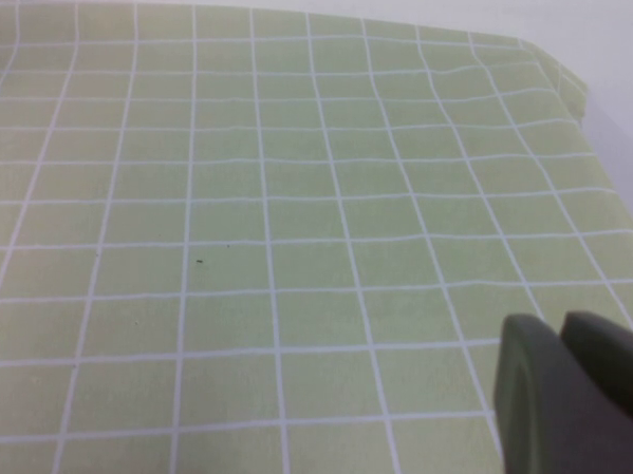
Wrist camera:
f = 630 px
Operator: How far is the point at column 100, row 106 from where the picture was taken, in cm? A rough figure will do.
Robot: Around 46 centimetres.
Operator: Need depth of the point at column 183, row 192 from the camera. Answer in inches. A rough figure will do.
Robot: Around 16 inches.
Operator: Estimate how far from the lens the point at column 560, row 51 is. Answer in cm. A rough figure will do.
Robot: Around 60 centimetres.
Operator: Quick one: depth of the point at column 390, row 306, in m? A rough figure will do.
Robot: Around 0.35 metres.
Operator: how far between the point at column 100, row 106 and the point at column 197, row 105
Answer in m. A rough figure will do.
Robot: Around 0.07 metres.
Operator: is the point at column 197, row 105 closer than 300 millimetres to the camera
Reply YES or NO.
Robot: NO.
